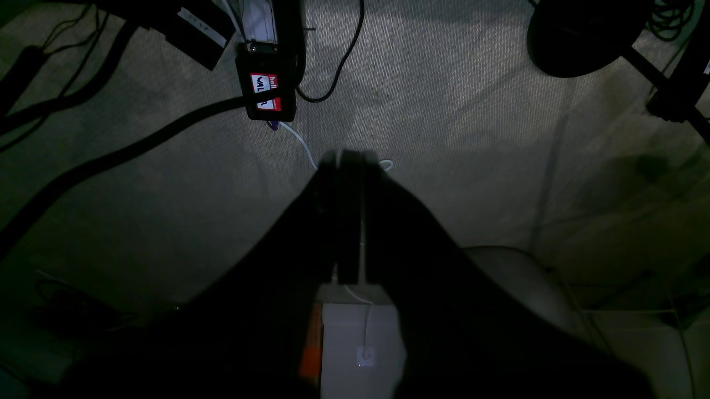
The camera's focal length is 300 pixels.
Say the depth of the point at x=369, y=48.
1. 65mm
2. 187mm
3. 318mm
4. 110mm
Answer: 3. 318mm
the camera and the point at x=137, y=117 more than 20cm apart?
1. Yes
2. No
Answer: 1. Yes
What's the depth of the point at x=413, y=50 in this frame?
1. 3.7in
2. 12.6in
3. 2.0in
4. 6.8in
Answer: 2. 12.6in
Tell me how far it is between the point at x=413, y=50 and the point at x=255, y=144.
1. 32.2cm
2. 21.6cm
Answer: 2. 21.6cm
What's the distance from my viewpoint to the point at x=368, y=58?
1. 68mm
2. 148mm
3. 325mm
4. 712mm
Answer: 3. 325mm
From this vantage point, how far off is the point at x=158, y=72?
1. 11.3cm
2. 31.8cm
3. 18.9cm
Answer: 2. 31.8cm
